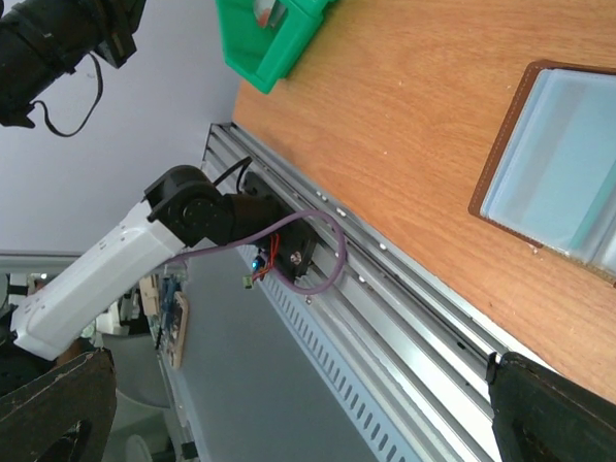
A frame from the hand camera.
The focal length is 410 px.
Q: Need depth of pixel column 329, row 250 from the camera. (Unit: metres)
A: 0.433m
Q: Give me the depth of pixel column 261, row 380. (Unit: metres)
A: 0.529m
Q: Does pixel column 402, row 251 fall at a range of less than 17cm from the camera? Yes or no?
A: no
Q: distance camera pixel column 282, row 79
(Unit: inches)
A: 21.1in
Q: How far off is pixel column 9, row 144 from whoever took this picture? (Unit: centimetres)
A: 61.3cm
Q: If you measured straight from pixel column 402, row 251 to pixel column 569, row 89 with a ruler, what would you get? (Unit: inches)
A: 6.5in
